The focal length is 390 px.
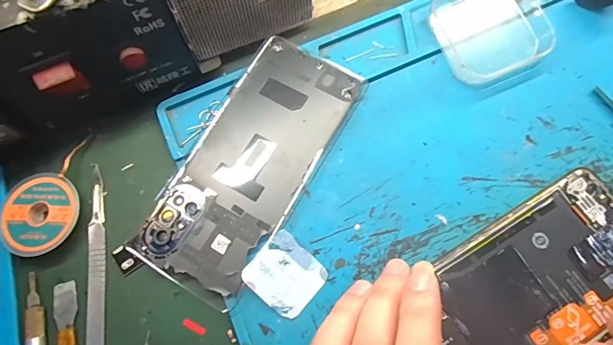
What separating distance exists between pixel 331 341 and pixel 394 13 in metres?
0.201

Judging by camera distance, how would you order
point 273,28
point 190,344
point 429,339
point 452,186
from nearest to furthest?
point 429,339 < point 190,344 < point 452,186 < point 273,28

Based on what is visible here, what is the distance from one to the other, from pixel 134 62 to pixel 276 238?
0.118 metres

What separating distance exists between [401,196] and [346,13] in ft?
0.431

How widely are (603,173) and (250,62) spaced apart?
0.216m

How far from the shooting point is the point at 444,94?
238 millimetres

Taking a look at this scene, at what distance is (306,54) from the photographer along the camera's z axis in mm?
246

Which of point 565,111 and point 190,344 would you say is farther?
point 565,111

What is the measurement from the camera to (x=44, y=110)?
0.215 metres

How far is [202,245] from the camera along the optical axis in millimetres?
210

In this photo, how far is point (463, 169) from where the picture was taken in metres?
0.224

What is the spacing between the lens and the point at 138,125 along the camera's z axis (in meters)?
0.241

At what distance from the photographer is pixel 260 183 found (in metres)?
0.221

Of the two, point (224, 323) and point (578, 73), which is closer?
point (224, 323)

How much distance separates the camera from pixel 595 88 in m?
0.234

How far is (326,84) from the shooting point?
23.8cm

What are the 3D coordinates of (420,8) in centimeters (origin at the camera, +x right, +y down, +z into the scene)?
(7.5, -10.7, 25.5)

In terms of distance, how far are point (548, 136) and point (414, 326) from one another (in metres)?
0.147

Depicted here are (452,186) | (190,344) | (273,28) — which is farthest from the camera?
(273,28)

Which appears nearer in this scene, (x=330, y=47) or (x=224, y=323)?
(x=224, y=323)

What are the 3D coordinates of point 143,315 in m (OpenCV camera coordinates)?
(-0.086, 0.075, 0.206)

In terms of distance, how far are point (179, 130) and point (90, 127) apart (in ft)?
0.187

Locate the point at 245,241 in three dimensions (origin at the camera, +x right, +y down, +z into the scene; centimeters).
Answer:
(-3.3, 3.7, 21.1)
